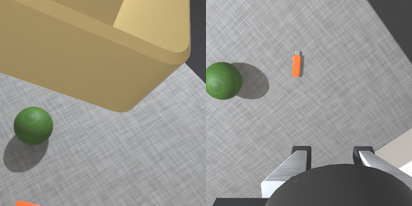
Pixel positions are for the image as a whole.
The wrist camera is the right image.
**Question:** What's farther from the viewpoint: the plug at column 296, row 64 or the surface at column 314, row 147? Reply in plain English.
**Answer:** In terms of distance to the camera, between the plug at column 296, row 64 and the surface at column 314, row 147 the larger belongs to the surface at column 314, row 147.

**Question:** Checking: how far is the surface at column 302, row 138 from the ball at column 222, row 80 (cm)? Reply in plain English.
**Answer:** The distance separating the surface at column 302, row 138 and the ball at column 222, row 80 is roughly 19.0 cm.

**Question:** Could you check which is nearer to the camera, the surface at column 299, row 131 or the surface at column 223, row 73? Reply in plain English.
**Answer:** Of the surface at column 299, row 131 and the surface at column 223, row 73, the lower depth value goes to the surface at column 223, row 73.

